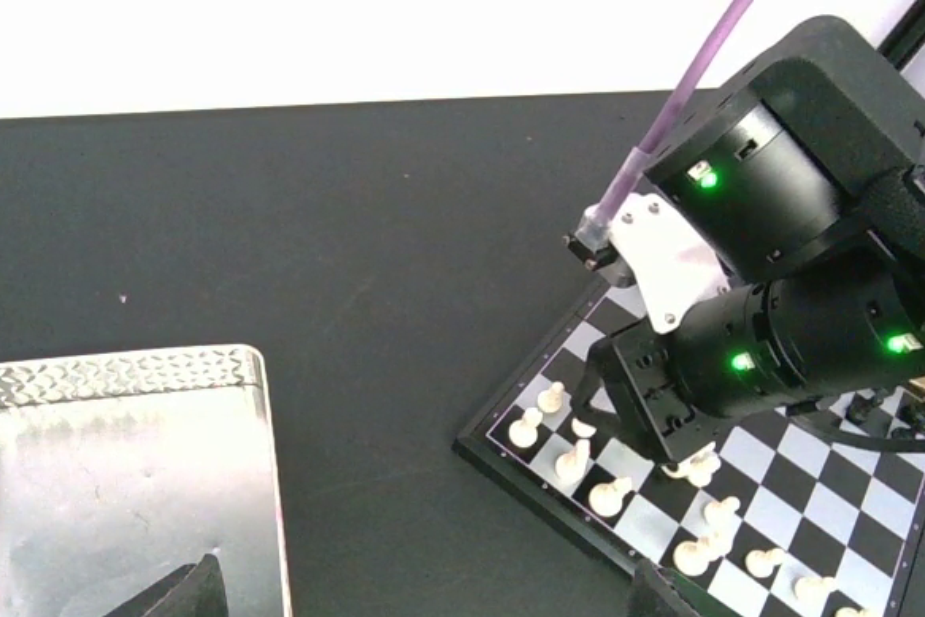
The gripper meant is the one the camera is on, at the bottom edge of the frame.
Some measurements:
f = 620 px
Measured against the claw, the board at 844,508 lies right.
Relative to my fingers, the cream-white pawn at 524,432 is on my right.
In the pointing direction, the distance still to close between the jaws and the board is 262 millimetres.
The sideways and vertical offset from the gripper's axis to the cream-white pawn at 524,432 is 57 millimetres right and 126 millimetres down.
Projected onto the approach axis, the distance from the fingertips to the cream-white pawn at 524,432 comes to 271 millimetres.
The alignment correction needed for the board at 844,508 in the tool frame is 271 millimetres right and 178 millimetres down.
